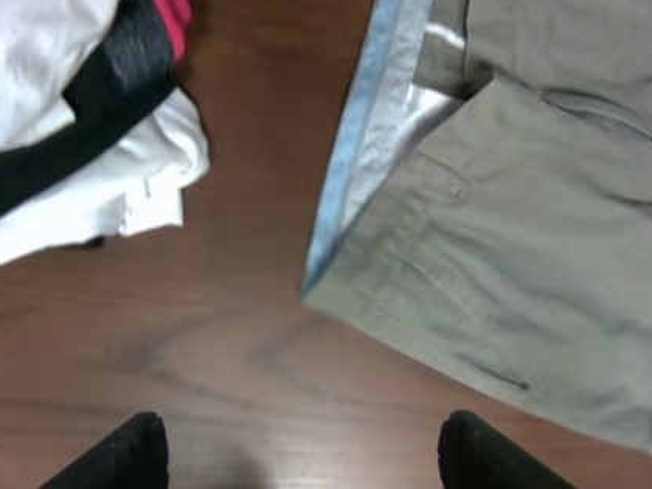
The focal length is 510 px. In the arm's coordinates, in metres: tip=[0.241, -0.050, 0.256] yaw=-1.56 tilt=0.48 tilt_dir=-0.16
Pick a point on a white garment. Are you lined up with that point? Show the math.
White garment: pixel (117, 197)
Where the gripper would land: (270, 310)
Error right in the image: about -0.097 m
Error up in the image: about 0.074 m
Image right, in the arm's axes = (cos(yaw), sin(yaw)) = (cos(-1.56), sin(-1.56)) = (0.011, -1.000)
Image up, in the arm's axes = (-sin(yaw), cos(yaw)) = (1.000, 0.011)
Move = error right * image right + error up * image up = -0.097 * (0.011, -1.000) + 0.074 * (1.000, 0.011) = (0.073, 0.098) m
New position = tip + move = (0.241, -0.050) + (0.073, 0.098) = (0.314, 0.048) m
Distance to move = sqrt(0.073^2 + 0.098^2) = 0.122 m
Lined up (within 0.02 m)? 0.122 >= 0.02, so no
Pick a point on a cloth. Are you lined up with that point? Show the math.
Cloth: pixel (565, 260)
Where the gripper would land: (270, 310)
Error right in the image: about 0.220 m
Error up in the image: about 0.039 m
Image right, in the arm's axes = (cos(yaw), sin(yaw)) = (cos(-1.56), sin(-1.56)) = (0.011, -1.000)
Image up, in the arm's axes = (-sin(yaw), cos(yaw)) = (1.000, 0.011)
Move = error right * image right + error up * image up = 0.220 * (0.011, -1.000) + 0.039 * (1.000, 0.011) = (0.041, -0.220) m
New position = tip + move = (0.241, -0.050) + (0.041, -0.220) = (0.282, -0.270) m
Distance to move = sqrt(0.041^2 + (-0.220)^2) = 0.224 m
Lined up (within 0.02 m)? 0.224 >= 0.02, so no
